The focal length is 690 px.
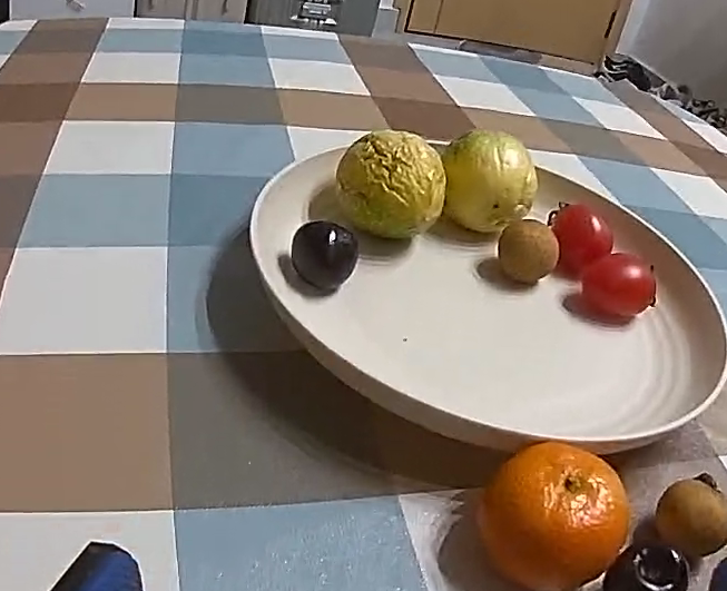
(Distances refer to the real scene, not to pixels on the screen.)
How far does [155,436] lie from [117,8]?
2.18 m

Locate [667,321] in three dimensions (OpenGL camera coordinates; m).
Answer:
(0.180, -0.013, -0.379)

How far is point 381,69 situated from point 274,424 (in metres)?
0.50

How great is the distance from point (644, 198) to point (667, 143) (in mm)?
200

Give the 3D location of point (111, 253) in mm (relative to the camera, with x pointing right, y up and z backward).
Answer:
(-135, 24, -351)

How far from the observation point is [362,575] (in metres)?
0.23

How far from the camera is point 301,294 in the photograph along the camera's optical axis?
1.118ft

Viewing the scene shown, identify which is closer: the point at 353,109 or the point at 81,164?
the point at 81,164

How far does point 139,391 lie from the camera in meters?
0.28

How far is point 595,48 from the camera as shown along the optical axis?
354.9 centimetres

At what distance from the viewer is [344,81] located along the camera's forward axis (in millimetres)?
627

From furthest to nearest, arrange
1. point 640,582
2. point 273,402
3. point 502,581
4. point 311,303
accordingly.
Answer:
point 311,303 → point 273,402 → point 502,581 → point 640,582

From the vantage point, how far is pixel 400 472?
27.0 centimetres

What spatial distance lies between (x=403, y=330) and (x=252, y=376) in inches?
3.21

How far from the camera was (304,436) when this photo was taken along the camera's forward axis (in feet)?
0.91

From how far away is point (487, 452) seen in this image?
0.29m

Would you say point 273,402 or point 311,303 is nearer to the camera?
point 273,402

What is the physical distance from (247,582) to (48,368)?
0.436ft

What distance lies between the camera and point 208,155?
461mm

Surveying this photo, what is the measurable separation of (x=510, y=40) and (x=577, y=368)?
3.47 meters

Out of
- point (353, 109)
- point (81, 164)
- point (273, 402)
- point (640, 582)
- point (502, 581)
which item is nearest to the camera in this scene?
point (640, 582)

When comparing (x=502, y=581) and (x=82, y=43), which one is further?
(x=82, y=43)

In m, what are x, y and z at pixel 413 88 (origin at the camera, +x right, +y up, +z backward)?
(0.046, 0.203, -0.651)
